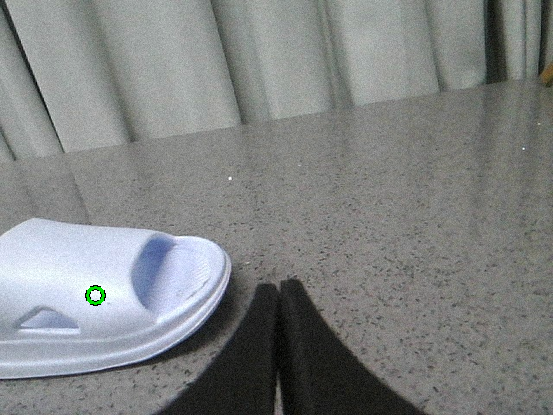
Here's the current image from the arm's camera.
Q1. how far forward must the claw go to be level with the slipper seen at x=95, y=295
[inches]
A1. 3.4 inches.

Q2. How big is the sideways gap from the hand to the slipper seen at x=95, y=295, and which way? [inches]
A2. Left 3.6 inches.

